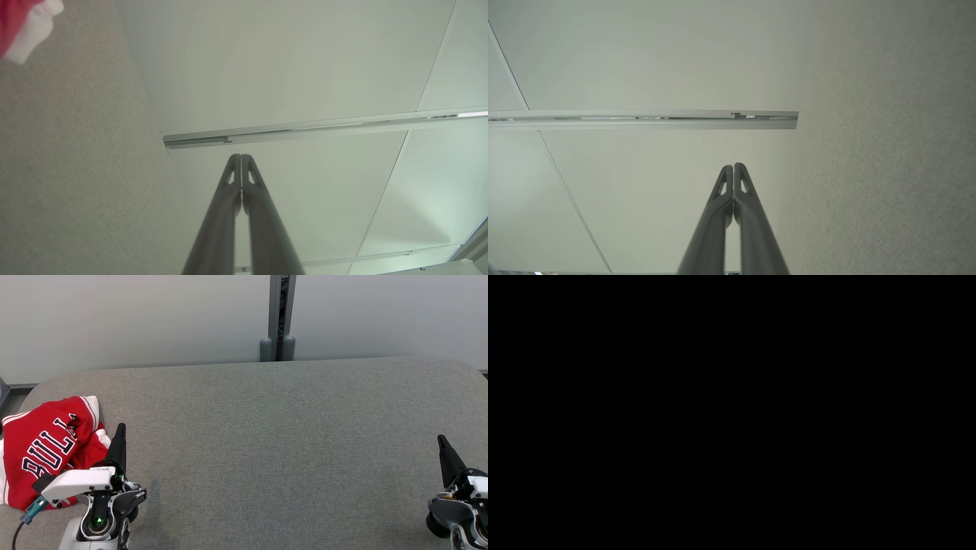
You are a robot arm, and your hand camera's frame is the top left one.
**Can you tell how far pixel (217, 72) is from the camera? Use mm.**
601mm

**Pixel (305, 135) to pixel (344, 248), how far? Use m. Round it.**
0.81m

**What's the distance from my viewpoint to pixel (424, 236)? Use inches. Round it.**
41in

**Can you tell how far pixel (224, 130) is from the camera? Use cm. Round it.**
70cm

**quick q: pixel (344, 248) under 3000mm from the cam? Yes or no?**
yes

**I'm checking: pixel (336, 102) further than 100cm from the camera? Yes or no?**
no

